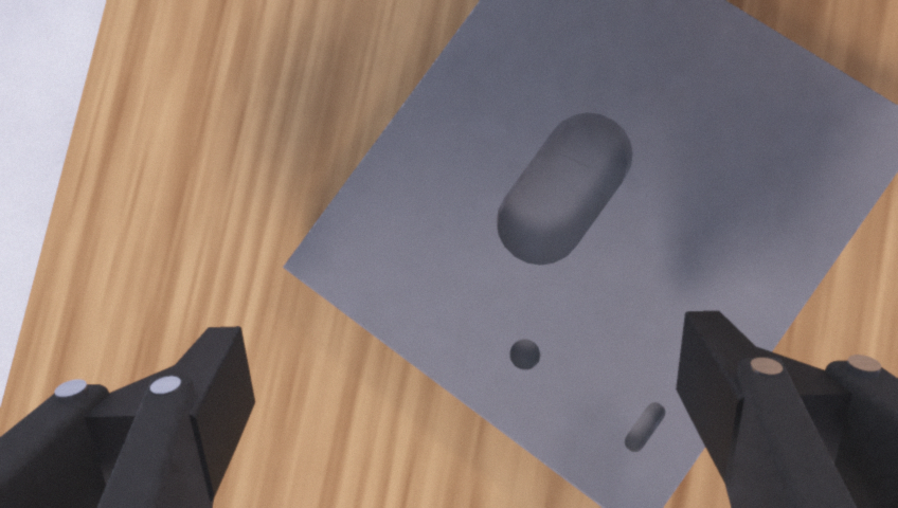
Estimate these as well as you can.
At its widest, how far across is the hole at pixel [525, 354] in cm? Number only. 0.7
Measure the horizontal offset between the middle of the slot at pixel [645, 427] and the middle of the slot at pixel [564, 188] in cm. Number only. 5.7
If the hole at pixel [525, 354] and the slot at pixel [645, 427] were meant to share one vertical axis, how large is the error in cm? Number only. 3.1
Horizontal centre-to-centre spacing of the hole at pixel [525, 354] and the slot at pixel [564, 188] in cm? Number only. 4.0
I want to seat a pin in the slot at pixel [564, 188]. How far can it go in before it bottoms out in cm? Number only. 0.9
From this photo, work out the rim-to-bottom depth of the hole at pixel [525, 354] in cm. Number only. 0.5
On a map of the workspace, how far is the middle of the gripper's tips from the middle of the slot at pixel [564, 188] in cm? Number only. 4.5
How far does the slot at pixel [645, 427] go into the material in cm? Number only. 0.3
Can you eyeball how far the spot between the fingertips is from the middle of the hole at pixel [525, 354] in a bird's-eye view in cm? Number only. 1.2
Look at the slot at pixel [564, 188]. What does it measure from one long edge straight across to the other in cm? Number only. 2.0
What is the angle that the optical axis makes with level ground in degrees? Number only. 82
